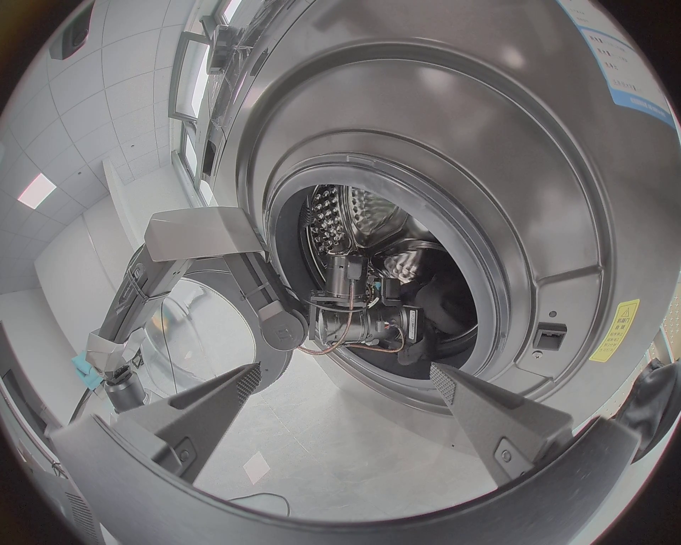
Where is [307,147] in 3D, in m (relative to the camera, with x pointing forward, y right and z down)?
(0.132, -0.027, -0.102)

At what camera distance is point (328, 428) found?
450 mm

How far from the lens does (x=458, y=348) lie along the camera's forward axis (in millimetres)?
210

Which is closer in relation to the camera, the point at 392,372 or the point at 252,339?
the point at 392,372

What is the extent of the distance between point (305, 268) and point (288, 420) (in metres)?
0.542

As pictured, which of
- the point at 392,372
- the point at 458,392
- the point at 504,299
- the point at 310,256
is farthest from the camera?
the point at 310,256

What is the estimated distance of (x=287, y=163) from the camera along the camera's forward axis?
15.5 centimetres

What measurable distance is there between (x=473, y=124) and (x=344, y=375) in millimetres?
475

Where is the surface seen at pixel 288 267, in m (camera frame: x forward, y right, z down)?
(0.316, -0.089, -0.007)

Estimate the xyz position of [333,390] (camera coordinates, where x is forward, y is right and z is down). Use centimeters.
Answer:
(57.0, -2.3, 41.3)

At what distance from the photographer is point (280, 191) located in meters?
0.179

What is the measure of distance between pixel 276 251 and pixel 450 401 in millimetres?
274

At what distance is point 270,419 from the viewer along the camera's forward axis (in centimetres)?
51.5

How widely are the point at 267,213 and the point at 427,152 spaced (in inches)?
7.47

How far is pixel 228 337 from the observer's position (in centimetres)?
34.2

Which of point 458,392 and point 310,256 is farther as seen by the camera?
point 310,256

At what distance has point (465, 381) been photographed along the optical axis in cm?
6.5

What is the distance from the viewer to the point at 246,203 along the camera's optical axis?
0.247m

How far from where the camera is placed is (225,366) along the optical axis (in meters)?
0.344

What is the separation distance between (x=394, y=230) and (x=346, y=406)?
0.548m

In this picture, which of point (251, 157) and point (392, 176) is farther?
point (251, 157)

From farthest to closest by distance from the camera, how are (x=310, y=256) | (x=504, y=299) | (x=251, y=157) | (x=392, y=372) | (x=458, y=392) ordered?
(x=310, y=256)
(x=392, y=372)
(x=251, y=157)
(x=504, y=299)
(x=458, y=392)

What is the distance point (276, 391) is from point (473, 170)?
2.705 feet
